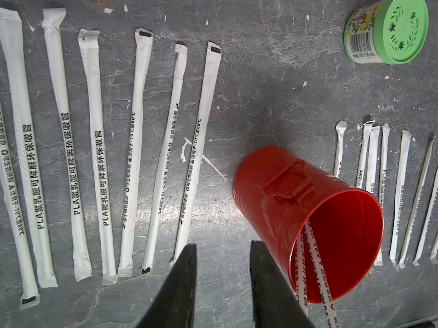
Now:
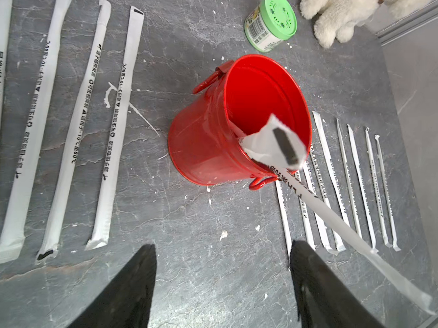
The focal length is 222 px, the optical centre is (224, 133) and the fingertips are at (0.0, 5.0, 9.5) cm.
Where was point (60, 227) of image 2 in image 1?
[153, 253]
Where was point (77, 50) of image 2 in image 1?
[157, 109]
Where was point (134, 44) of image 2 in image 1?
[209, 94]
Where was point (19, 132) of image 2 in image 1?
[121, 192]
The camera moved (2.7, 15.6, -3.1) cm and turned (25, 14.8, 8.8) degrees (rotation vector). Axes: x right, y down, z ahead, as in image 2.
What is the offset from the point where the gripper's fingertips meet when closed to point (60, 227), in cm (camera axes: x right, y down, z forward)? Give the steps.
Same point in image 1: (153, 253)
Lens distortion: small
Corrected for the turn = (153, 253) rotated by (-25, -14.8, -8.8) degrees = (64, 502)
Shift in y = 502 − 227 = 275 px
Pixels from centre = 502 − 133 = 369 px
Depth = (focal length × move down − pixels from centre × move ahead) ÷ shift = (222 × 15.6 − 369 × (-3.1)) ÷ 275 = (3463.2 − (-1143.9)) ÷ 275 = 4607.1 ÷ 275 = 16.8 cm
Right of the camera ≈ -12.5 cm
Down from the camera ≈ 6.7 cm
From the fingertips = (right, down, depth) − fingertips = (-12.5, 6.7, 16.8) − (0.0, 5.0, 9.5) = (-12.5, 1.7, 7.3) cm
Would closing now pinch that exact spot? no
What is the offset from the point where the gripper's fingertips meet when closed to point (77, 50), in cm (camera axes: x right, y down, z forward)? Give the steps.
Same point in image 1: (157, 109)
Lens distortion: small
Corrected for the turn = (157, 109) rotated by (-25, -14.8, -8.8) degrees = (84, 231)
Shift in y = 231 − 50 = 181 px
Pixels from centre = 231 − 133 = 98 px
Depth = (focal length × move down − pixels from centre × move ahead) ÷ shift = (222 × 15.6 − 98 × (-3.1)) ÷ 181 = (3463.2 − (-303.8)) ÷ 181 = 3767 ÷ 181 = 20.8 cm
Right of the camera ≈ -13.8 cm
Down from the camera ≈ -7.3 cm
From the fingertips = (right, down, depth) − fingertips = (-13.8, -7.3, 20.8) − (0.0, 5.0, 9.5) = (-13.8, -12.3, 11.3) cm
Would closing now pinch that exact spot? no
